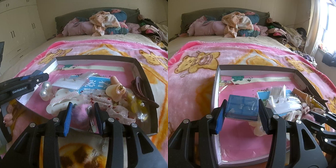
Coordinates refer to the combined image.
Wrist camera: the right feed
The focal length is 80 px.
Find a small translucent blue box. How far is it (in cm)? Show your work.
Location: (242, 109)
Edges: (226, 106), (258, 109)
Size in pixels = √((258 − 226)² + (109 − 106)²) = 32 px
Physical size ≈ 4.0 cm
Depth = focal length × physical size ÷ size in pixels = 80 × 4.0 ÷ 32 = 10.0 cm
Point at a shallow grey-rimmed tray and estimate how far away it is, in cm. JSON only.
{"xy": [255, 67], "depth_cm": 24.1}
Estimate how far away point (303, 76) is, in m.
0.237
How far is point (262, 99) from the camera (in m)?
0.182
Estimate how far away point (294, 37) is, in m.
1.149
